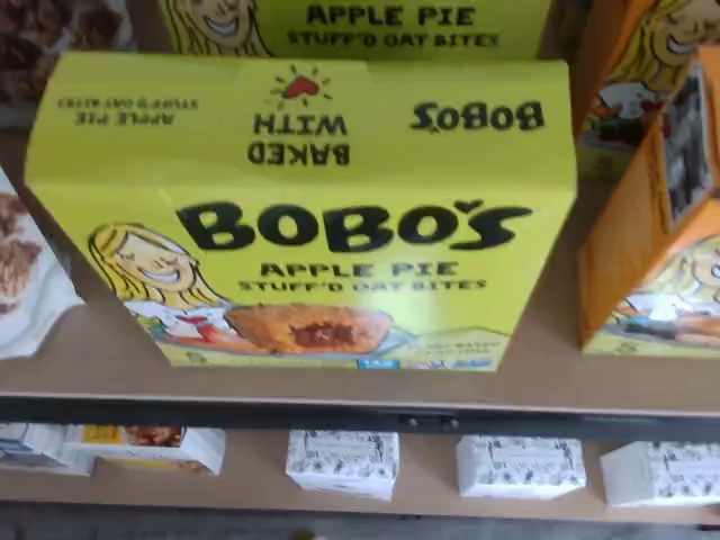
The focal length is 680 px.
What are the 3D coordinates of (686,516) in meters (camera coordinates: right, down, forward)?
(0.417, 0.308, 0.898)

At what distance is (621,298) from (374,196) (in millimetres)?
126

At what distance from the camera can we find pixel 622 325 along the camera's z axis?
28.6 cm

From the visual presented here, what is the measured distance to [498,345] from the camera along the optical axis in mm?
290

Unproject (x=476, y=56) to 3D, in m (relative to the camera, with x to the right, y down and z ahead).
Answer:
(0.045, -0.095, 0.286)

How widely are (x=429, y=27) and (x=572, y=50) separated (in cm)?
13.1

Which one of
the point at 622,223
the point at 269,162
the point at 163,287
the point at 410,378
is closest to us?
the point at 269,162

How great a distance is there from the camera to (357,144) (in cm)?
19.2

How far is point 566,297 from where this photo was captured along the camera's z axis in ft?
1.096

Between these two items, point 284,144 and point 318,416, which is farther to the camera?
point 318,416

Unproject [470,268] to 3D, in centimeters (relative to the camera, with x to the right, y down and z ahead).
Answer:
(3.4, -0.5, 22.6)

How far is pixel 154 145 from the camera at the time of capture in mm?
193

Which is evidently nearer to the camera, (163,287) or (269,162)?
(269,162)

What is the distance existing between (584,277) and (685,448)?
1.737ft

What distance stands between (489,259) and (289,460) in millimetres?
596

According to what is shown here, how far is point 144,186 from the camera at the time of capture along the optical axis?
191mm

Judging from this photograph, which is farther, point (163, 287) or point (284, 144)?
point (163, 287)

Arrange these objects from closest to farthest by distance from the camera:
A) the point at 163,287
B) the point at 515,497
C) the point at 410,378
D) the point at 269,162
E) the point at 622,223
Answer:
the point at 269,162, the point at 163,287, the point at 622,223, the point at 410,378, the point at 515,497

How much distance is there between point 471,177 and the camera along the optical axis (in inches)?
7.40

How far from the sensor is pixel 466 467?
2.741ft

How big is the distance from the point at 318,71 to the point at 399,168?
0.040 metres

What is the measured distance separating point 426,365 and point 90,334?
165mm

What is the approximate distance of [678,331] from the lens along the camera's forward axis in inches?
11.20
